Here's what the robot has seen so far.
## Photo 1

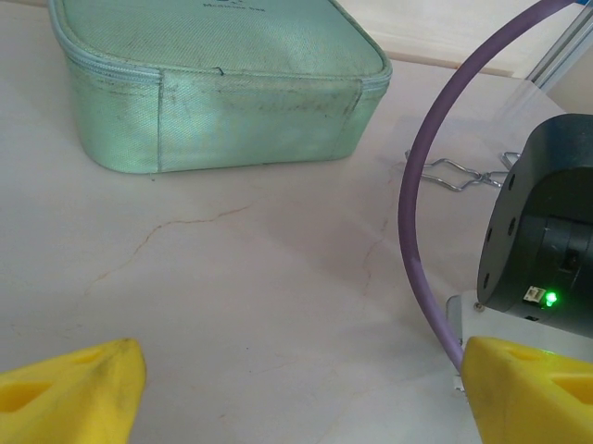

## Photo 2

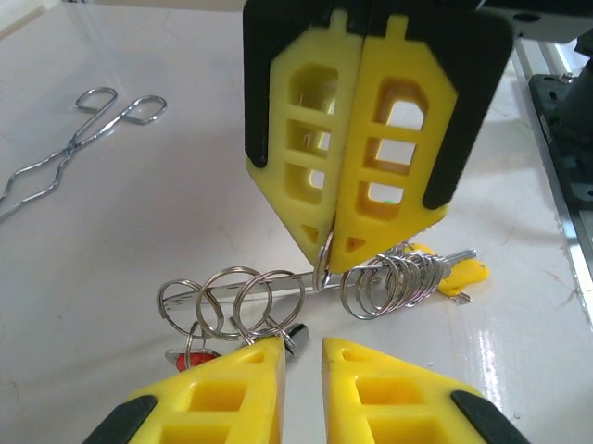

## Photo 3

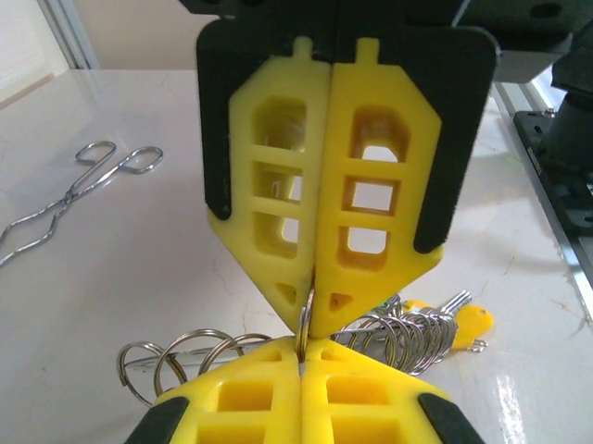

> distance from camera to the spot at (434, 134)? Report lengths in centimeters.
About 6 cm.
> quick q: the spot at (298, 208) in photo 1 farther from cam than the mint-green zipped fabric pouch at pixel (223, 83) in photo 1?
yes
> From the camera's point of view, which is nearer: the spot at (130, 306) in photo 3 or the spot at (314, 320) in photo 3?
It's the spot at (314, 320) in photo 3.
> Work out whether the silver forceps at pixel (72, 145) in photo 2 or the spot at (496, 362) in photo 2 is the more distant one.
Probably the silver forceps at pixel (72, 145) in photo 2.
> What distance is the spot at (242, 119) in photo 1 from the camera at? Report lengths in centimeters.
Roughly 27 cm from the viewpoint.
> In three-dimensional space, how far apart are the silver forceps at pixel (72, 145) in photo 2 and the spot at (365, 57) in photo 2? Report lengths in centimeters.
Best guess: 38 cm.
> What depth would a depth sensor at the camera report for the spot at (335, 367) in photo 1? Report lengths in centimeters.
23 cm.
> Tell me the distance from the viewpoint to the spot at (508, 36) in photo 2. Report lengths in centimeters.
I'd estimate 6 cm.
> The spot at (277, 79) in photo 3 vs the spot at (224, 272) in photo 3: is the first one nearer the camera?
yes
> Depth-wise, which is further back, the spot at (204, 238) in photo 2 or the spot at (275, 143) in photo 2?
It would be the spot at (204, 238) in photo 2.
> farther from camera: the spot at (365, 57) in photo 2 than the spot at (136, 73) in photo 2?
no
